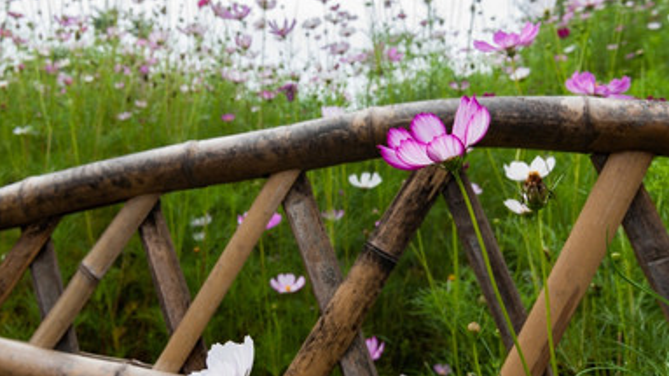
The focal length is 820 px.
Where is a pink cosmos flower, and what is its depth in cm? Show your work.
Pixel: (435, 137)
Edges: (383, 158), (488, 116)
Apparent size = √((488 − 383)² + (158 − 116)²) = 113 px
Real size ≈ 7.4 cm
Depth = focal length × real size ÷ apparent size = 820 × 7.4 ÷ 113 = 53.7 cm
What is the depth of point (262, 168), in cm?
73.4
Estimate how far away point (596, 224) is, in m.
0.625
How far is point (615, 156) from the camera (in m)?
0.627
